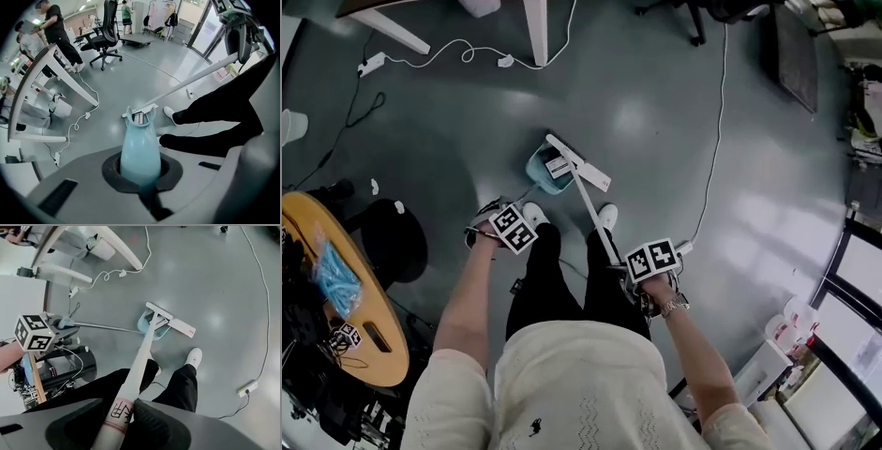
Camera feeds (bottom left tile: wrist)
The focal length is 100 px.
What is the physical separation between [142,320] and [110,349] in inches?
19.10

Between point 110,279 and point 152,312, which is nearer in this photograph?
point 152,312

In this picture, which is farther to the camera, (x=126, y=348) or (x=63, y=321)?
(x=126, y=348)

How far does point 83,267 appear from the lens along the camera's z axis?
1242mm

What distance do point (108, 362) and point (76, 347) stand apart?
0.72 metres

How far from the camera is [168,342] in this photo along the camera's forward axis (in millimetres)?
820

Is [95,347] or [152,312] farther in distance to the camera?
[95,347]

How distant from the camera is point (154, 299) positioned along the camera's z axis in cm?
85.6

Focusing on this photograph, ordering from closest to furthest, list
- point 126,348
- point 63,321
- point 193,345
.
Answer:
point 63,321, point 193,345, point 126,348

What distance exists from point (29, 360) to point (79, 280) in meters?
1.41

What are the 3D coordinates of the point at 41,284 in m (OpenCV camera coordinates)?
(-2.647, -1.691, 1.731)

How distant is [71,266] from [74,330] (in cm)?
208.2

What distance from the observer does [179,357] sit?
78.6 cm

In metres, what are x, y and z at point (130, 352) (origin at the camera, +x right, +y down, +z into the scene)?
(-0.097, 0.141, 0.960)

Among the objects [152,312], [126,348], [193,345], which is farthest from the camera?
[126,348]

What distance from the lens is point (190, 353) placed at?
2.371 feet

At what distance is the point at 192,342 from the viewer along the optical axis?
749 mm

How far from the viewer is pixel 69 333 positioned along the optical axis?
260 millimetres

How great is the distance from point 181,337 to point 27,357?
124.8 centimetres

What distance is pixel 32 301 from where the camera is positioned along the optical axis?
160.7cm

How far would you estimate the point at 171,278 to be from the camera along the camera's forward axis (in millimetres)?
790

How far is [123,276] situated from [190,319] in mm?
785

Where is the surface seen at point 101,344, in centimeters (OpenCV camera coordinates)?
(-45.9, 7.2, 110.9)
